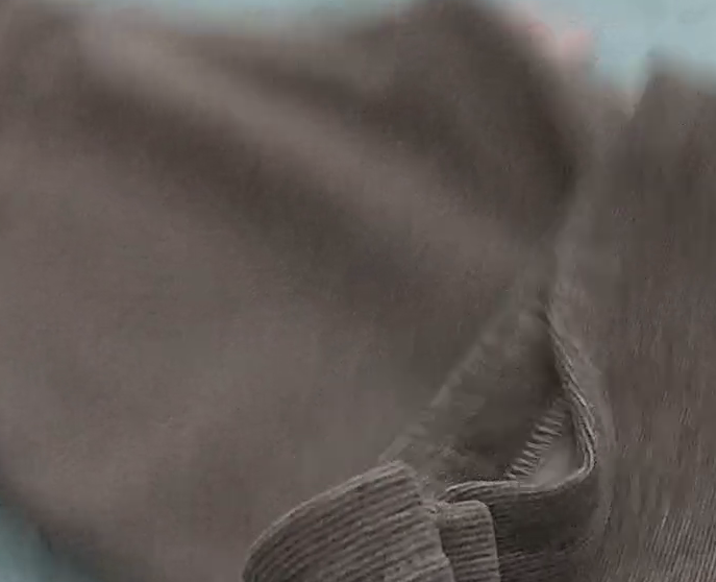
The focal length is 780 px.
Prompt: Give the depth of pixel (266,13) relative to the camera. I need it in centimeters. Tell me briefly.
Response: The estimated depth of pixel (266,13) from the camera is 36.9cm.

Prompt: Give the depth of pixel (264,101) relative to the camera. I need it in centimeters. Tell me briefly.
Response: The estimated depth of pixel (264,101) from the camera is 25.5cm.

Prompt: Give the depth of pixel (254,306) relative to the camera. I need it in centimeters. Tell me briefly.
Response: The estimated depth of pixel (254,306) from the camera is 23.1cm.

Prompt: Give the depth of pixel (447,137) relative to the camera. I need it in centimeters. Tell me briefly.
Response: The estimated depth of pixel (447,137) from the camera is 23.0cm.

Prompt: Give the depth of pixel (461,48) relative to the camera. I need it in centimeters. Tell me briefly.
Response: The estimated depth of pixel (461,48) from the camera is 22.6cm.

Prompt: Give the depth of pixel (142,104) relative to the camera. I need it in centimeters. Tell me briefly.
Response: The estimated depth of pixel (142,104) from the camera is 26.9cm.

